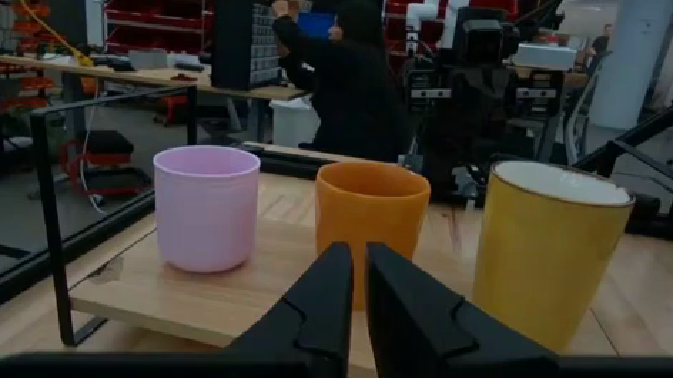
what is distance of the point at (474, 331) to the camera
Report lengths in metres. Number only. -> 0.065
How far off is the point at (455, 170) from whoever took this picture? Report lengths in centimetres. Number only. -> 77.4
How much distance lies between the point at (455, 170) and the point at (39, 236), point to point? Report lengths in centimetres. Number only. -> 219.9
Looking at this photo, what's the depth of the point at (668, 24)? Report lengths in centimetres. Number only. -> 425.5
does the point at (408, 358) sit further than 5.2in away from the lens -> No.
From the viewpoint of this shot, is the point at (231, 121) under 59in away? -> No.
